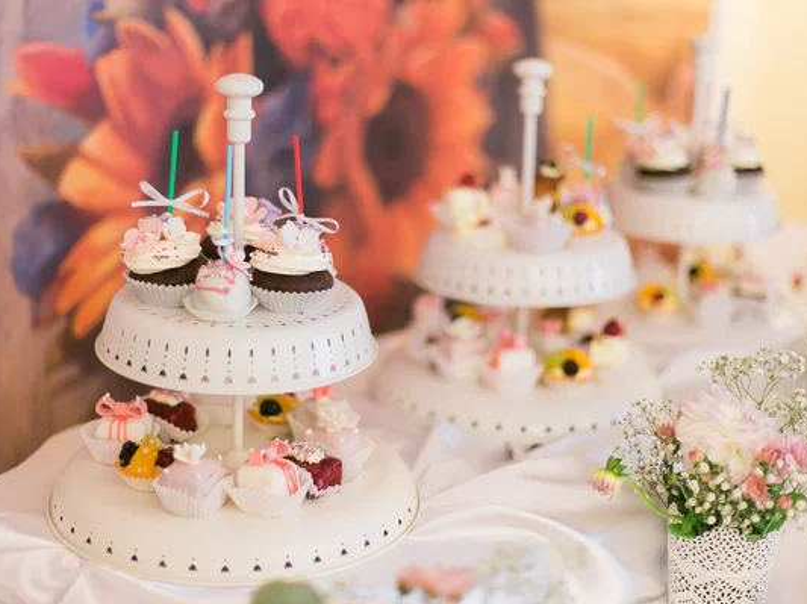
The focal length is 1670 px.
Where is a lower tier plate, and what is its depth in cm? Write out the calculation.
Location: (230, 532)
Endpoints: (52, 529), (412, 523)
Size in the image = √((412 − 52)² + (529 − 523)²) = 360 px
Physical size ≈ 28.1 cm
Depth = focal length × physical size ÷ size in the image = 1670 × 28.1 ÷ 360 = 130.4 cm
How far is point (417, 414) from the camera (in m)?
1.602
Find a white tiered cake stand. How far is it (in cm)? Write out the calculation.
Location: (235, 374)
Endpoints: (217, 583), (258, 84)
Size in the image = √((258 − 217)² + (583 − 84)²) = 501 px
Physical size ≈ 38.7 cm
Depth = focal length × physical size ÷ size in the image = 1670 × 38.7 ÷ 501 = 129.0 cm
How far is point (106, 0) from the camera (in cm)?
154.6
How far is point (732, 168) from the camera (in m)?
1.782
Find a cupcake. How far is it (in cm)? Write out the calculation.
Location: (162, 259)
Endpoints: (156, 217), (170, 308)
Size in the image = √((170 − 156)² + (308 − 217)²) = 92 px
Physical size ≈ 7.2 cm
Depth = focal length × physical size ÷ size in the image = 1670 × 7.2 ÷ 92 = 130.7 cm
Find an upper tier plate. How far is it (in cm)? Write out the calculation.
Location: (235, 345)
Endpoints: (96, 348), (374, 345)
Size in the image = √((374 − 96)² + (348 − 345)²) = 278 px
Physical size ≈ 21.3 cm
Depth = focal length × physical size ÷ size in the image = 1670 × 21.3 ÷ 278 = 128.0 cm
